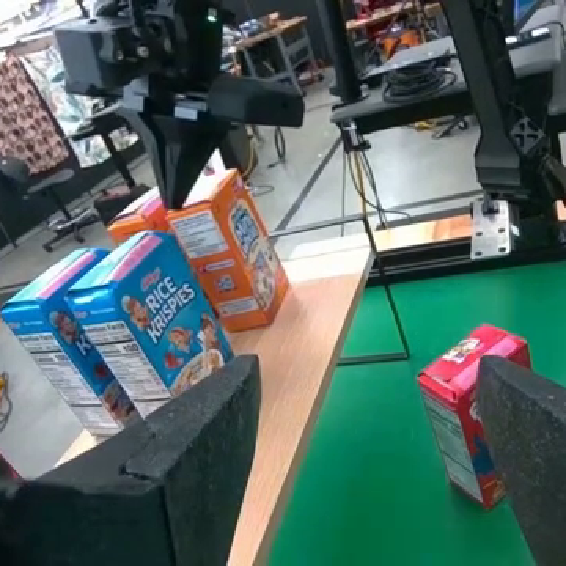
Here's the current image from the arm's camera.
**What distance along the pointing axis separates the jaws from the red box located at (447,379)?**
20.7 centimetres

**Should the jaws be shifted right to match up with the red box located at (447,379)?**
yes

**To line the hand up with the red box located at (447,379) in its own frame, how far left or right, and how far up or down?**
right by 7.3 centimetres / down by 12.1 centimetres

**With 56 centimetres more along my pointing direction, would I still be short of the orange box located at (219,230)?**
no

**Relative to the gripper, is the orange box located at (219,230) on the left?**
yes

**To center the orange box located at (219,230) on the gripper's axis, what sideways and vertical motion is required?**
left by 9.2 centimetres / down by 3.8 centimetres

